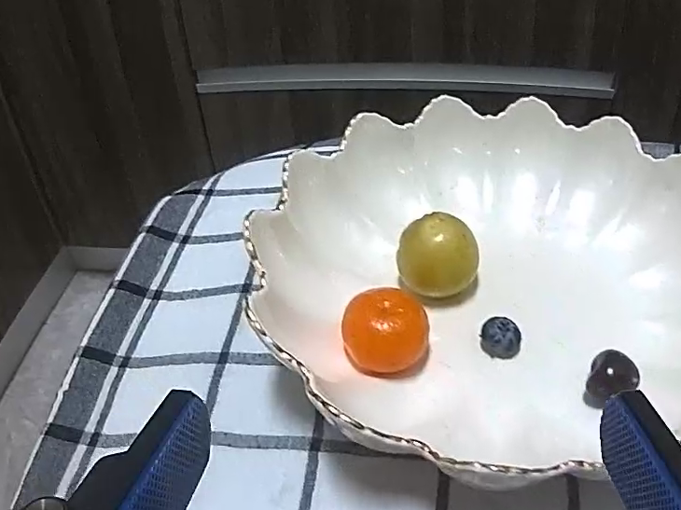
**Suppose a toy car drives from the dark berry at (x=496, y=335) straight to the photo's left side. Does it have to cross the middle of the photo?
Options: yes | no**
yes

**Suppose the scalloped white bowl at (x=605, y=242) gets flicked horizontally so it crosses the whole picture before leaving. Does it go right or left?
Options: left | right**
left

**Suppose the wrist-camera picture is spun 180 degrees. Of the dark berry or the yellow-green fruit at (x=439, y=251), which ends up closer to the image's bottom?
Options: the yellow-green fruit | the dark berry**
the yellow-green fruit

